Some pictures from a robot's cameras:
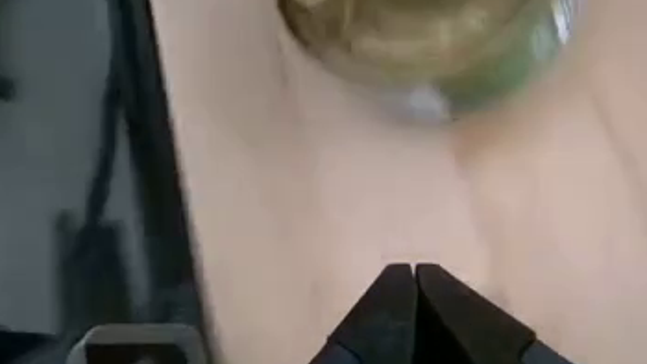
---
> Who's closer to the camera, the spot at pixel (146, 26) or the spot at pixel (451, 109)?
spot at pixel (451, 109)
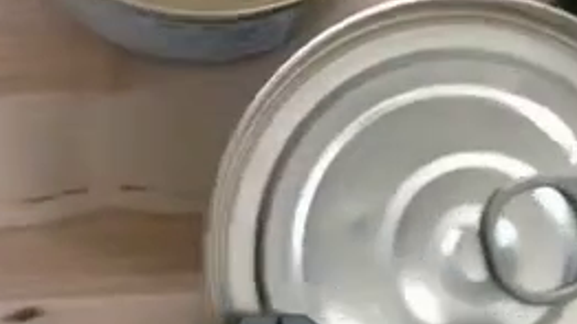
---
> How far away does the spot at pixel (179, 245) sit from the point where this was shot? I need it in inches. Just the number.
6.1
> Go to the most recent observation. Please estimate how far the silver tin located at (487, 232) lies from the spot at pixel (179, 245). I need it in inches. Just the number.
2.6
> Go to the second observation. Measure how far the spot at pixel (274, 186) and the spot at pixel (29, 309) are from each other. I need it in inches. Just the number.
2.6
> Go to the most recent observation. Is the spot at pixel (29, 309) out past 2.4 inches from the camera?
yes
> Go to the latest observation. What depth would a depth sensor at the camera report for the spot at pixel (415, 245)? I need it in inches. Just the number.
4.8
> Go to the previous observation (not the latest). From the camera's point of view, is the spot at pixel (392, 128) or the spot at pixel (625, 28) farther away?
spot at pixel (392, 128)
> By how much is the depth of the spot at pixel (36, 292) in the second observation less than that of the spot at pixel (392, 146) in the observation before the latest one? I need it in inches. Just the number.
1.5
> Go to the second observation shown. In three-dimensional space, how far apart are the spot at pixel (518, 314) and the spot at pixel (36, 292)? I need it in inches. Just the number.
3.8
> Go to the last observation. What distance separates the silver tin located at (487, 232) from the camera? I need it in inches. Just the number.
4.7
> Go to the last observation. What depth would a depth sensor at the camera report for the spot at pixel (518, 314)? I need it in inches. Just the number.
4.8
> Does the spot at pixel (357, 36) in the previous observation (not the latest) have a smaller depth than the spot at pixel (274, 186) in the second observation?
no
